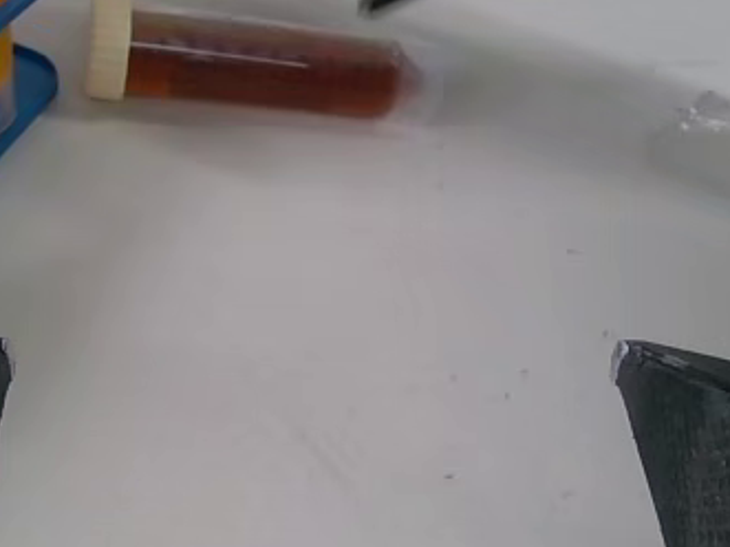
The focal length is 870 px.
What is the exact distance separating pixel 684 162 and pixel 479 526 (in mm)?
198

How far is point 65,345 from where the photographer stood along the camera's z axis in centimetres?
21.2

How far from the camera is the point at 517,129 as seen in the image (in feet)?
1.101

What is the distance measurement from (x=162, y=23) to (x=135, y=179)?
0.168 feet

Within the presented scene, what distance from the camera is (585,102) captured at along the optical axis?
36.2 cm

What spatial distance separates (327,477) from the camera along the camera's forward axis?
0.208 metres

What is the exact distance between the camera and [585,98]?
0.364m

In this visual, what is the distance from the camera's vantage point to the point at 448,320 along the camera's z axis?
0.842 feet

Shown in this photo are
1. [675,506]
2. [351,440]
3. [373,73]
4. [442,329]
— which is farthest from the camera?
[373,73]

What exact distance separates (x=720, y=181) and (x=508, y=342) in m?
0.142

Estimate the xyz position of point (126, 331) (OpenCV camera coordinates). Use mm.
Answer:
(-62, 15, 221)

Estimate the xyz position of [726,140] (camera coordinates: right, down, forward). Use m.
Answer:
(0.142, -0.053, 0.374)

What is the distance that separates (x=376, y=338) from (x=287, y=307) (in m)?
0.026

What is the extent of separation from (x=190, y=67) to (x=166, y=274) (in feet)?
0.240

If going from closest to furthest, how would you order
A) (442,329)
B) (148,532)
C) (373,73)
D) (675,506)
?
(675,506)
(148,532)
(442,329)
(373,73)

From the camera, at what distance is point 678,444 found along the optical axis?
0.094 m

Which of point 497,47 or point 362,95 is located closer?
point 362,95

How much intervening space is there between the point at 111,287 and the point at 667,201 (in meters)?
0.205

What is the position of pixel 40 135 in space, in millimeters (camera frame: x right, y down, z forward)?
(-101, -43, 262)

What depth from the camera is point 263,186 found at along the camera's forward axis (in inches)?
10.86

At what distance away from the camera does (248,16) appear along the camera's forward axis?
0.337m

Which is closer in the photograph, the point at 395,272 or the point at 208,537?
the point at 208,537

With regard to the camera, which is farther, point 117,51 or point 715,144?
point 715,144
